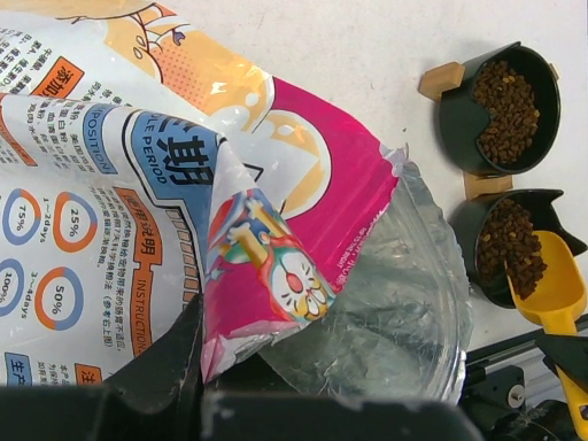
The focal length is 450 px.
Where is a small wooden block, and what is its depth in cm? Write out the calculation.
Location: (441, 78)
Endpoints: (421, 93), (462, 65)
Size in the image = √((462 − 421)² + (93 − 65)²) = 50 px
Actual size ≈ 4.7 cm
Depth = focal length × actual size / size in the image = 450 × 4.7 / 50 = 42.3 cm
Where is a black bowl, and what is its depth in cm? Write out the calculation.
Location: (464, 118)
Endpoints: (493, 50), (505, 174)
Size in the image = √((505 − 493)² + (174 − 50)²) = 125 px
Actual size ≈ 12.4 cm
Depth = focal length × actual size / size in the image = 450 × 12.4 / 125 = 44.6 cm
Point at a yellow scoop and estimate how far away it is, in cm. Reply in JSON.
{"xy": [558, 299], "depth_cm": 43.2}
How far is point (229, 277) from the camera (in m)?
0.10
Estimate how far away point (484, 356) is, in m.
0.55
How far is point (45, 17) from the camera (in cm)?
16.0
